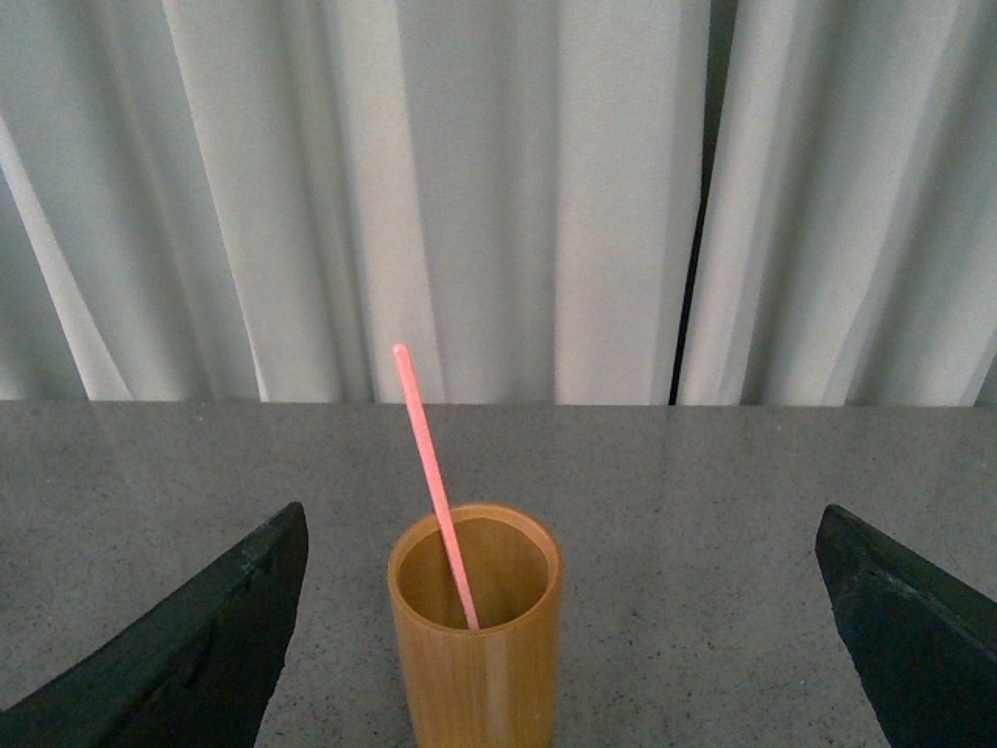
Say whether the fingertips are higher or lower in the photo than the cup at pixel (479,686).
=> The fingertips are higher in the photo.
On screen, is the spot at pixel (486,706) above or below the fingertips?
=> The spot at pixel (486,706) appears below the fingertips in the shot.
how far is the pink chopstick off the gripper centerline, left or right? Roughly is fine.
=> From here, 56 millimeters to the left.
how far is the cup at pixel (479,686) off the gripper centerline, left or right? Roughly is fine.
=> From here, 17 millimeters to the left.
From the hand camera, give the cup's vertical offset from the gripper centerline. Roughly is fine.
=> It's 181 millimeters down.
